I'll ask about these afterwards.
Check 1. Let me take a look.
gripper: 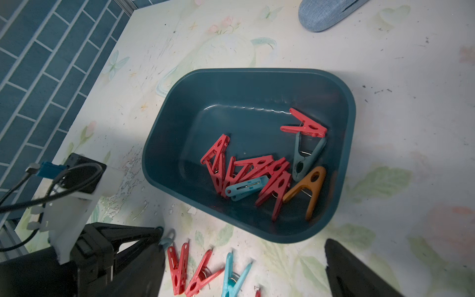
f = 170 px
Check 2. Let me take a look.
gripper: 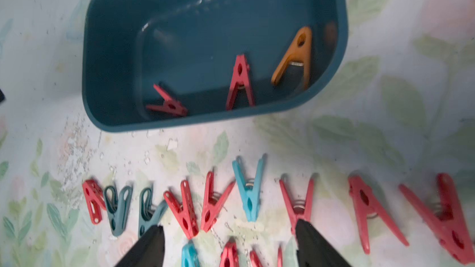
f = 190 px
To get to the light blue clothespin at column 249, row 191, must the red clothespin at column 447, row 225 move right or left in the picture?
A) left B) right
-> A) left
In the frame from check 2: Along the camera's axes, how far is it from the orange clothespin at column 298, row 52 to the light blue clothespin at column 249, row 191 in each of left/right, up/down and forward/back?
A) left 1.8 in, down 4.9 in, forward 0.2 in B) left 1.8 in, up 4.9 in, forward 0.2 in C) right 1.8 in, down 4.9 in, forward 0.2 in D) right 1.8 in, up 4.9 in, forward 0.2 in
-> A) left 1.8 in, down 4.9 in, forward 0.2 in
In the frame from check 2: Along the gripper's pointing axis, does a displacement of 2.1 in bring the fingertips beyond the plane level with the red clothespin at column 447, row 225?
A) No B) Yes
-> B) Yes
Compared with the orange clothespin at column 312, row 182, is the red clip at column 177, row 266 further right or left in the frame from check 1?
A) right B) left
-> B) left
